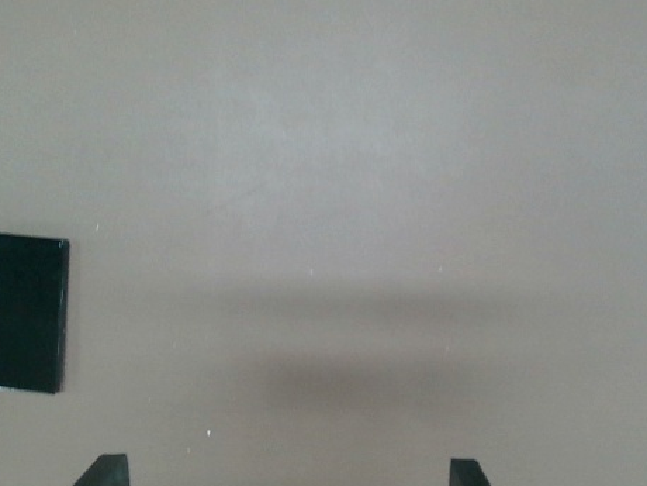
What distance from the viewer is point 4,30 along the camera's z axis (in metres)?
0.527

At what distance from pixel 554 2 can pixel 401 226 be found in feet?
0.827

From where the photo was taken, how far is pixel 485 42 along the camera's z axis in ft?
1.702

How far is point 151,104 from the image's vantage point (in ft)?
1.737

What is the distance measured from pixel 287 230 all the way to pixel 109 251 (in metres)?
0.178

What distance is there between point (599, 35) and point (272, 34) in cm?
30.9

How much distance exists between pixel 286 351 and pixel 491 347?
0.678 feet

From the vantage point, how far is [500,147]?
0.526 m

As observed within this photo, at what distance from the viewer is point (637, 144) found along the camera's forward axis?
1.714 feet

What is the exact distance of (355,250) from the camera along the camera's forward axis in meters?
0.536

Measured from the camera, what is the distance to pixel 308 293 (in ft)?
1.771

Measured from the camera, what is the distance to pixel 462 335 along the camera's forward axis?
54.0 centimetres

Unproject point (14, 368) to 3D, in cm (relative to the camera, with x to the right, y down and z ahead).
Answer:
(-31.2, 12.7, 54.4)

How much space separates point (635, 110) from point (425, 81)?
0.667 feet

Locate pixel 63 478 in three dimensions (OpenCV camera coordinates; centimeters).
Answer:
(-27.3, 24.7, 55.9)

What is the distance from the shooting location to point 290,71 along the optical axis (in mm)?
525

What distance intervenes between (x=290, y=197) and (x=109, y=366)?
0.252 metres

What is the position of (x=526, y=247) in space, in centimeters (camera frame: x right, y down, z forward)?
(20.0, 0.4, 53.2)
